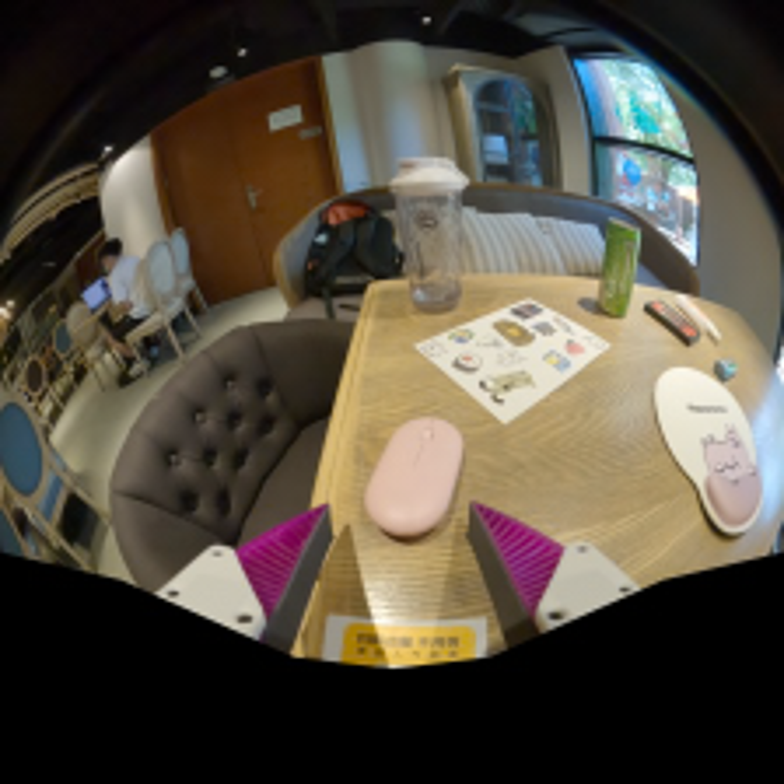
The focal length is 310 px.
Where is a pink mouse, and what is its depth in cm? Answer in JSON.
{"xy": [411, 491], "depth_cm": 20.8}
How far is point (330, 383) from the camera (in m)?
0.659
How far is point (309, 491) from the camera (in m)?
0.550
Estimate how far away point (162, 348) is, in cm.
232.5
